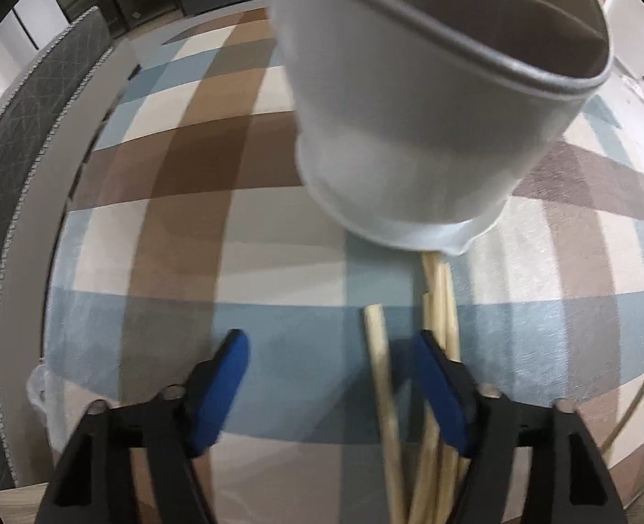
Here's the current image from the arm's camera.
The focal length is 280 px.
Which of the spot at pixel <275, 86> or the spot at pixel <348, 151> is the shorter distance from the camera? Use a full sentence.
Of the spot at pixel <275, 86> and the spot at pixel <348, 151>, the camera is closer to the spot at pixel <348, 151>.
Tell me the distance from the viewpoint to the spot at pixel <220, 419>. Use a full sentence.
Seen from the camera, the spot at pixel <220, 419> lies at a depth of 8 cm.
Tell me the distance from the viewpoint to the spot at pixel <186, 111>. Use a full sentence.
The camera sees the spot at pixel <186, 111> at a depth of 18 cm.
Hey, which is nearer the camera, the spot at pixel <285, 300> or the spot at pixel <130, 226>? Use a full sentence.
In this photo, of the spot at pixel <285, 300> and the spot at pixel <130, 226>, the one closer to the camera is the spot at pixel <285, 300>.
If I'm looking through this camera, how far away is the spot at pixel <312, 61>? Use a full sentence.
The image puts the spot at pixel <312, 61> at a depth of 5 cm.
